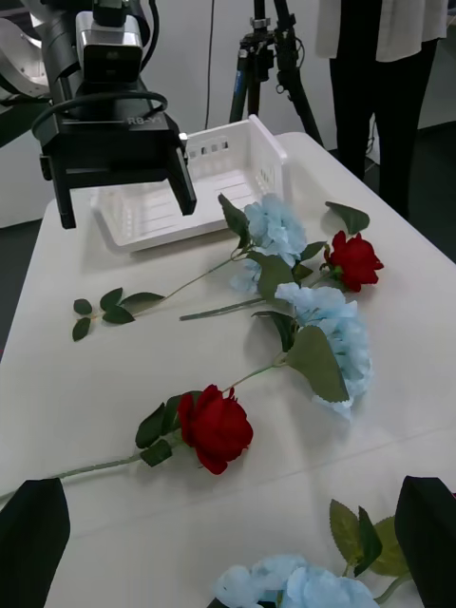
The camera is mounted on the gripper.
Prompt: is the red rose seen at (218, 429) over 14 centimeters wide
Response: no

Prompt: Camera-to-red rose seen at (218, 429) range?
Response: 38 centimeters, roughly.

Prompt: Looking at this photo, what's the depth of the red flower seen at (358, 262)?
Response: About 53 centimeters from the camera.

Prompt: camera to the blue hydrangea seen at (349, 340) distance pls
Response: It's 41 centimeters away.

